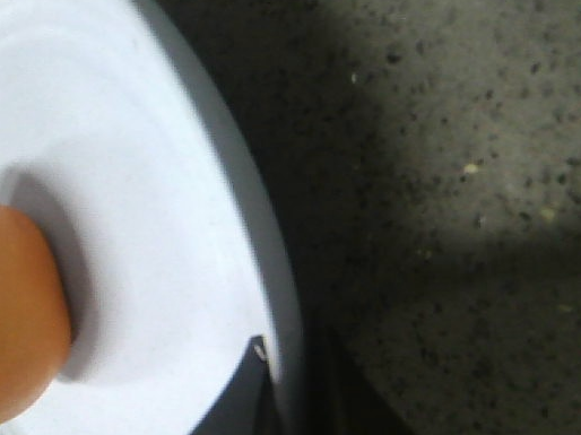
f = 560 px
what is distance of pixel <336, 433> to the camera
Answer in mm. 78
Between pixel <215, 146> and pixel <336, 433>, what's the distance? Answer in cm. 5.1
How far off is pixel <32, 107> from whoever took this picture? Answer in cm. 16.8
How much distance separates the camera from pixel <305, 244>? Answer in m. 0.143
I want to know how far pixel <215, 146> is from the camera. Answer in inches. 3.9
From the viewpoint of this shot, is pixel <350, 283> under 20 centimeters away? yes
